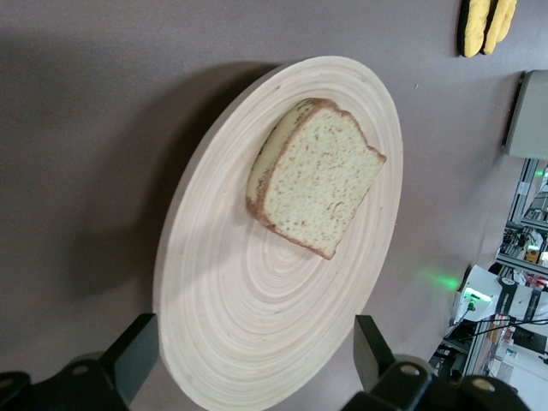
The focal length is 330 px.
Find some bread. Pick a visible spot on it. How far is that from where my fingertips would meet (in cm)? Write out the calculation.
Where the fingertips would meet: at (255, 334), depth: about 16.4 cm
Bread: at (322, 184), depth: about 26.7 cm
Forward = object depth - fingertip depth = 26.7 - 16.4 = 10.3 cm
Right of the fingertips: about 4.7 cm
Down from the fingertips: about -8.2 cm
Straight-line distance = sqrt(forward^2 + right^2 + down^2) = sqrt(10.3^2 + 4.7^2 + (-8.2)^2) = 14.0 cm
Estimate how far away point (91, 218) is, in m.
0.183
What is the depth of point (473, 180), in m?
0.843
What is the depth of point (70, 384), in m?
0.098
